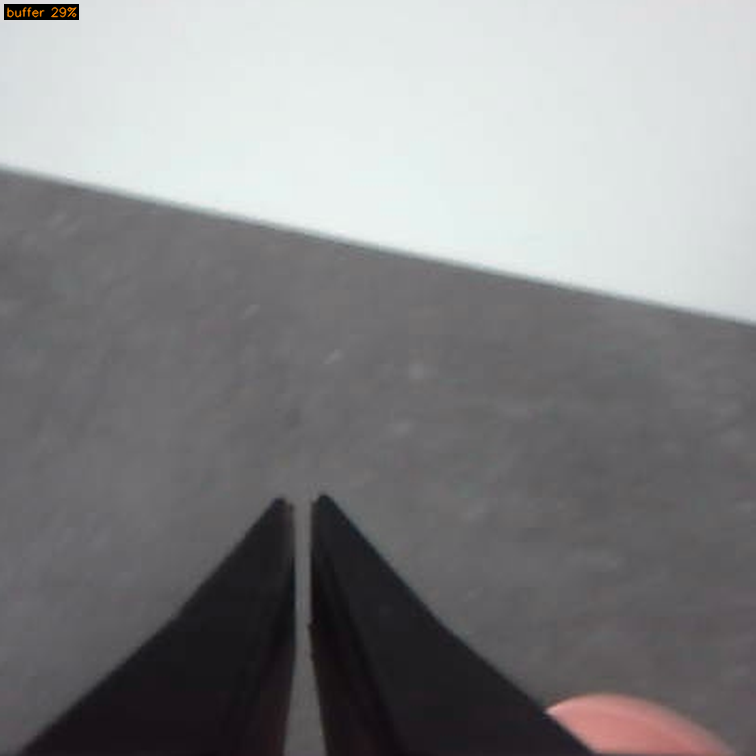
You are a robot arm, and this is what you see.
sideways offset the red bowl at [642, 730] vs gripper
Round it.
right: 14 centimetres
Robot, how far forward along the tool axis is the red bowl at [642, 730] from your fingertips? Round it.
17 centimetres
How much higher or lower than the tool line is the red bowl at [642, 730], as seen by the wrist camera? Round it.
down: 21 centimetres
